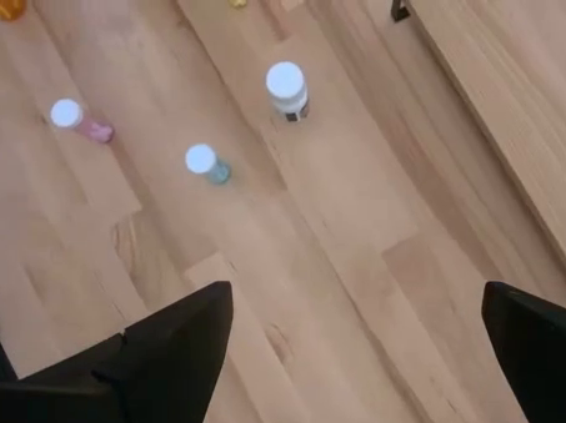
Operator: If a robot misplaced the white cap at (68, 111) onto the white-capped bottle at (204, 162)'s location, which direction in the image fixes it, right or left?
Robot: left
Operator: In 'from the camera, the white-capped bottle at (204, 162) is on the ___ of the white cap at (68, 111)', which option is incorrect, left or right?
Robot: left
